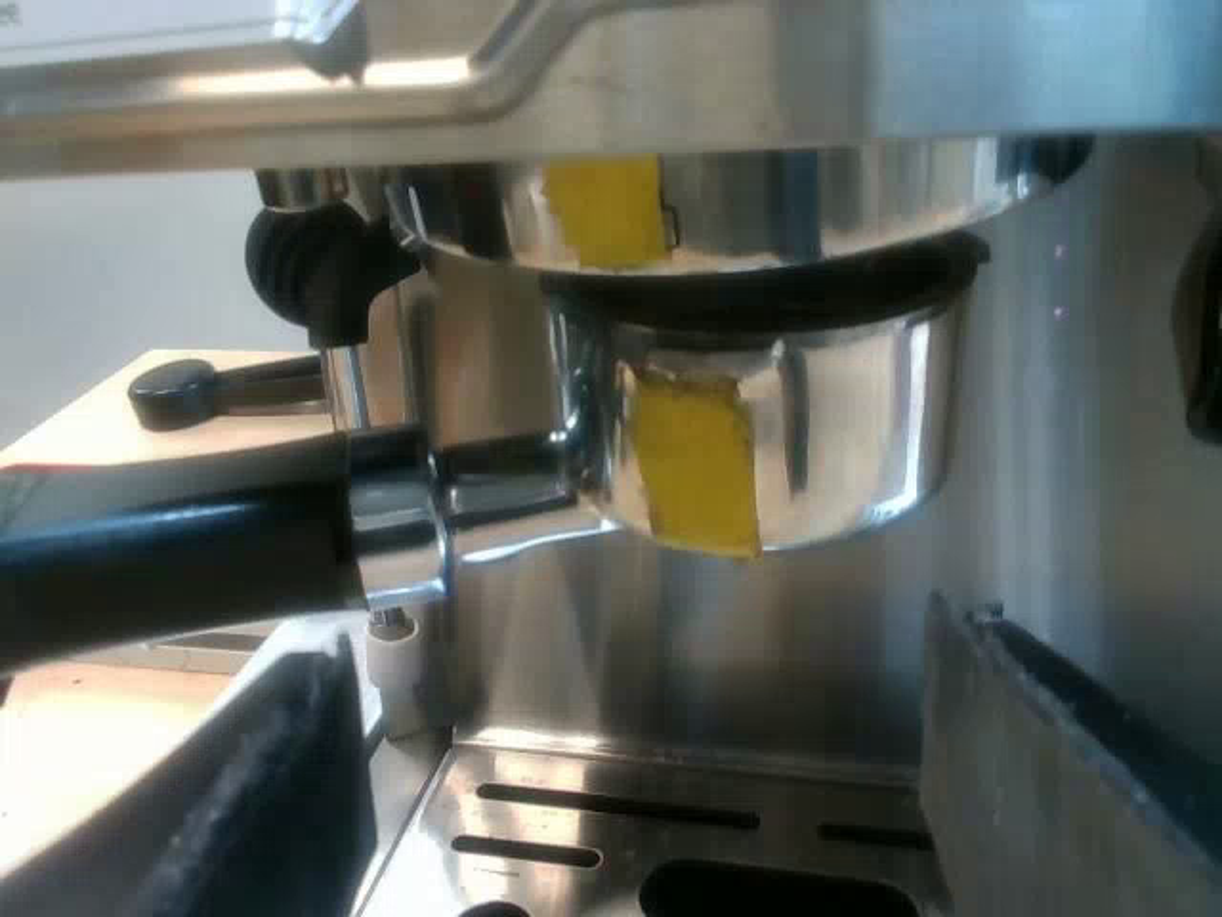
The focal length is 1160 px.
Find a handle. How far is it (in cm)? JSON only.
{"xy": [155, 549], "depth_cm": 16.3}
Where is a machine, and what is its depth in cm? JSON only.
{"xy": [760, 491], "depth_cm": 15.7}
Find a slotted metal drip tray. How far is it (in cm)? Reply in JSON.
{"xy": [545, 835], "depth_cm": 25.6}
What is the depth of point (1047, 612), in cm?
23.7
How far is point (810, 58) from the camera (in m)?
0.09
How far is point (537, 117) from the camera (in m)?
0.10
